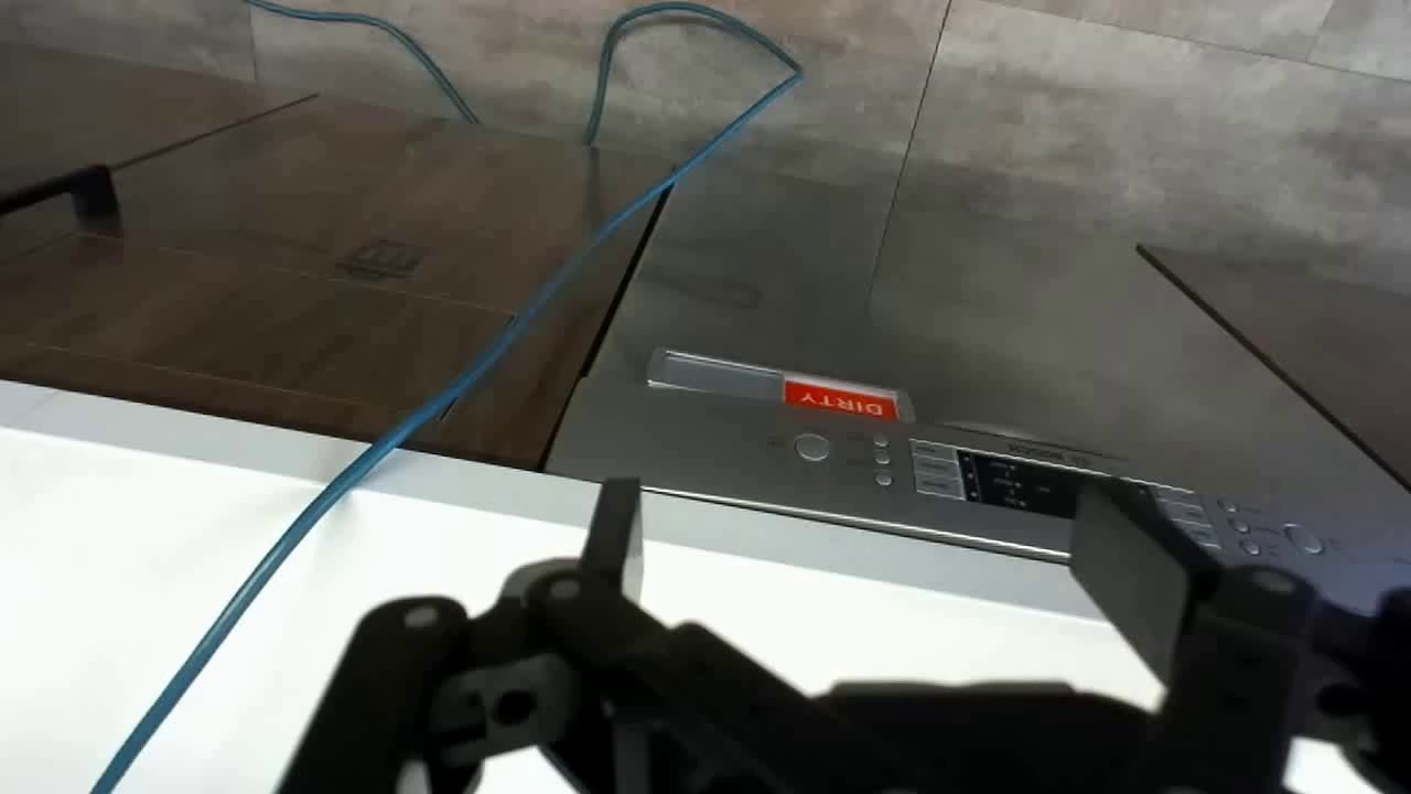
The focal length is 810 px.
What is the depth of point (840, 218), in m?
0.941
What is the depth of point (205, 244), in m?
0.644
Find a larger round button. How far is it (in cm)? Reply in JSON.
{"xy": [810, 444], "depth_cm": 48.9}
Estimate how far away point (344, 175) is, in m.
0.836
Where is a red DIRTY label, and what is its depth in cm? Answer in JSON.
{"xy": [810, 395], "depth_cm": 55.0}
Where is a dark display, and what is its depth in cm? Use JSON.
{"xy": [1006, 483], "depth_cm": 48.6}
